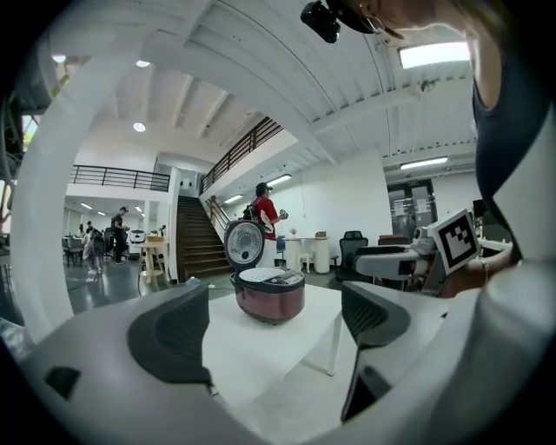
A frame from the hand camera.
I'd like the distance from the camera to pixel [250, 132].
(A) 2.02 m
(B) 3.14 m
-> B
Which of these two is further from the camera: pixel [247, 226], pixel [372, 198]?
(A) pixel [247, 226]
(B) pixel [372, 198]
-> B
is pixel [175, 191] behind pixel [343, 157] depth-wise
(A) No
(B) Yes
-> A
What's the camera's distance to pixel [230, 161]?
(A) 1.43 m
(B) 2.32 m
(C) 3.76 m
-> C
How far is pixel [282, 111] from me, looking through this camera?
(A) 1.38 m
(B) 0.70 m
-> A
